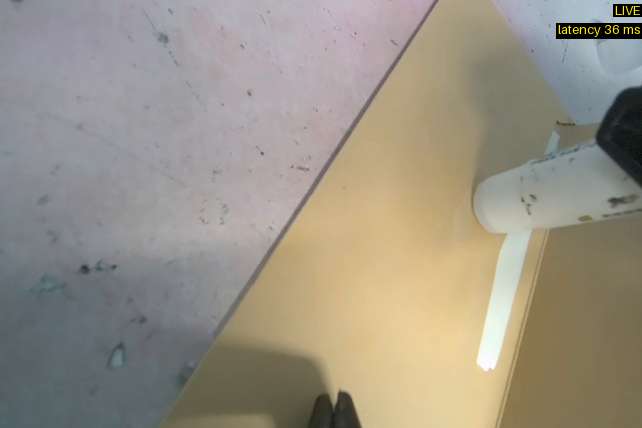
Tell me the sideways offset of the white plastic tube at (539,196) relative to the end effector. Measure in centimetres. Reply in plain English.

Approximately 7.7 centimetres to the right.

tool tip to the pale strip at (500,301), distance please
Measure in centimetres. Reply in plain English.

My estimate: 9.0 centimetres.

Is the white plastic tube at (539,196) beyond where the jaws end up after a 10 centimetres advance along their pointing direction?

no

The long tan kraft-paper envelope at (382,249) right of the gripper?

yes

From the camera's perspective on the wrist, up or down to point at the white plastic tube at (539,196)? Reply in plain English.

Head up to aim at the white plastic tube at (539,196).

